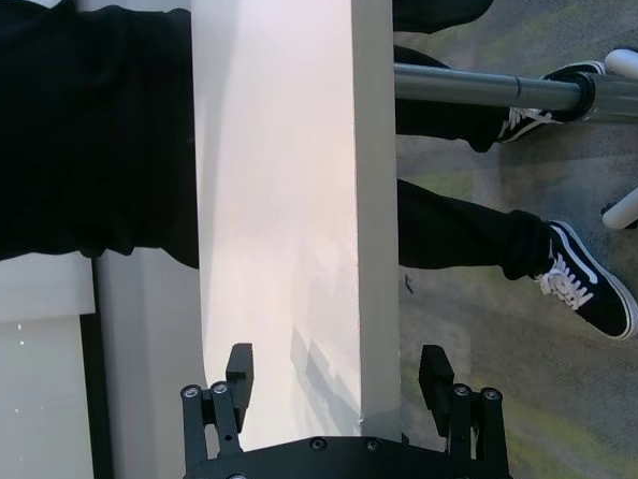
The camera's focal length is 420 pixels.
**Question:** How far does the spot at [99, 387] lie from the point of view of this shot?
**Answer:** 120.7 centimetres

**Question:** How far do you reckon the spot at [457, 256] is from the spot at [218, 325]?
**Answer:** 53.5 centimetres

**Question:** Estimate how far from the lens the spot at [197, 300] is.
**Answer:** 132.4 centimetres

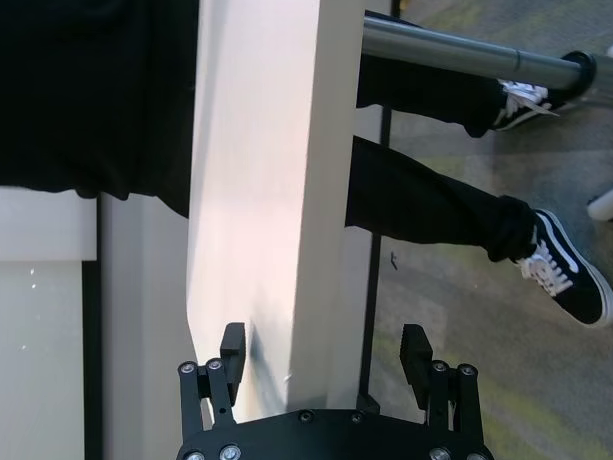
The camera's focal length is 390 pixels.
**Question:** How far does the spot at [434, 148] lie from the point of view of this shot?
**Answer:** 128.3 centimetres

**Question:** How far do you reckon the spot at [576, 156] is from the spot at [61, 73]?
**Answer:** 95.2 centimetres

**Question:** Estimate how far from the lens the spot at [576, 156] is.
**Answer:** 84.6 centimetres

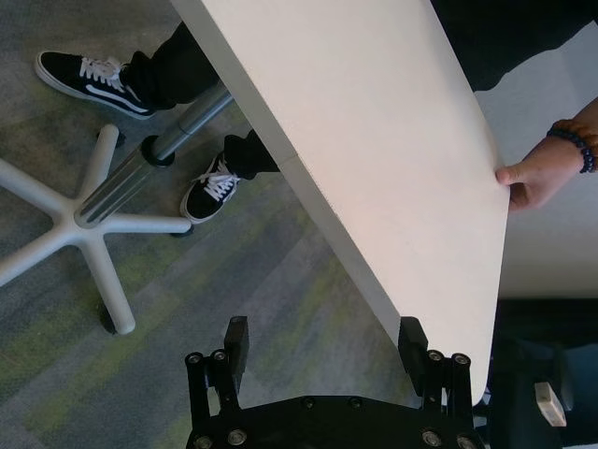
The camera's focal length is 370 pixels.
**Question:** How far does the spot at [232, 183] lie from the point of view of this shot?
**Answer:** 107.6 centimetres

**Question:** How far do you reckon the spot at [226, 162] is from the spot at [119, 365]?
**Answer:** 57.9 centimetres

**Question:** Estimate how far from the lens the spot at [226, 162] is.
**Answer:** 105.0 centimetres

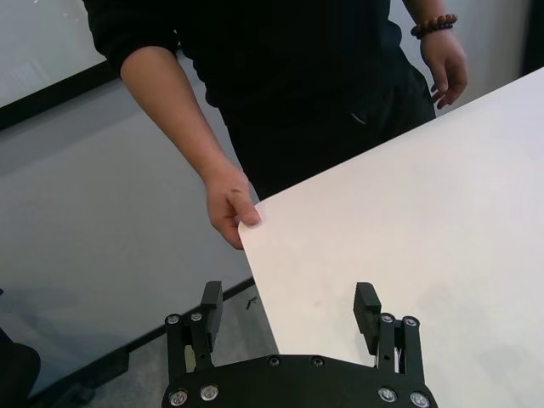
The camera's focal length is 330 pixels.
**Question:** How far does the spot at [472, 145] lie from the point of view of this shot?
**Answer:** 36.7 centimetres

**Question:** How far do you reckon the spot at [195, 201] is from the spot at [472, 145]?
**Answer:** 107.5 centimetres

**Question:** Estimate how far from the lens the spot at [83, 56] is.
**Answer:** 98.5 centimetres

